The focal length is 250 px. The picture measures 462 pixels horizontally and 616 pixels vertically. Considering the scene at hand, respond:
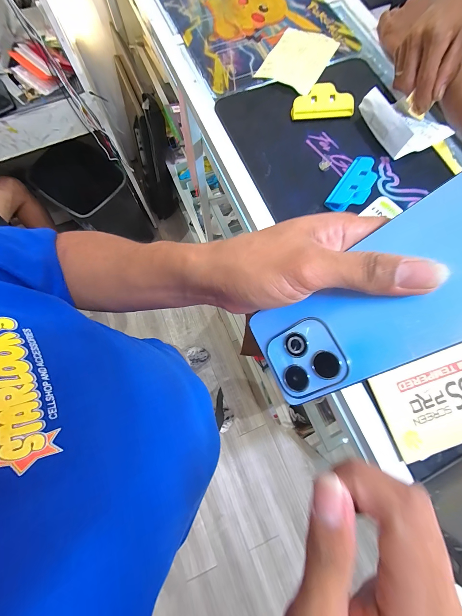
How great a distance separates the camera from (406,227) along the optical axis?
14.4cm

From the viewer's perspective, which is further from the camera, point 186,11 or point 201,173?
point 201,173

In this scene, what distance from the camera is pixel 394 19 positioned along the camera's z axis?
426 millimetres

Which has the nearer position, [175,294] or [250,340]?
[175,294]

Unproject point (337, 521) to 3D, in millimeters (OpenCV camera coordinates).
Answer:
(55, 109, 125)

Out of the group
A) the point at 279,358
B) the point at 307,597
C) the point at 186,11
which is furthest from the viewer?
the point at 186,11

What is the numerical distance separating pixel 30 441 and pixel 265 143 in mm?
463

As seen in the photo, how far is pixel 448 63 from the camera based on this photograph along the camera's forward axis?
0.349m

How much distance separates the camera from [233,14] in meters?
0.467

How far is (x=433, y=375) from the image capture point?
29.7 centimetres

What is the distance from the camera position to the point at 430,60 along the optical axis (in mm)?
345

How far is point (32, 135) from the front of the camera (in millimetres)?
802

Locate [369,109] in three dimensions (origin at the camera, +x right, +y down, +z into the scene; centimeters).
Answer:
(20.9, -29.9, 37.1)

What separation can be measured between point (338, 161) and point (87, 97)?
0.874m

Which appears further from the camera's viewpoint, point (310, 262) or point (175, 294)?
point (175, 294)

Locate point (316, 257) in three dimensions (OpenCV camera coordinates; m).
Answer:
(0.047, -0.028, 0.134)

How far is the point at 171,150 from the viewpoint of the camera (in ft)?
4.082

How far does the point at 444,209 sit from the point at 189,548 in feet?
5.213

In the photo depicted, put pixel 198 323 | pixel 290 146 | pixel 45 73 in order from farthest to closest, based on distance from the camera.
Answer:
pixel 198 323, pixel 45 73, pixel 290 146

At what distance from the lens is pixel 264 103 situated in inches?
16.62

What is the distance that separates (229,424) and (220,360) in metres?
0.317

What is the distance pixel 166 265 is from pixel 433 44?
1.580 ft

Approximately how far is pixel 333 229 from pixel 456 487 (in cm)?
32.0
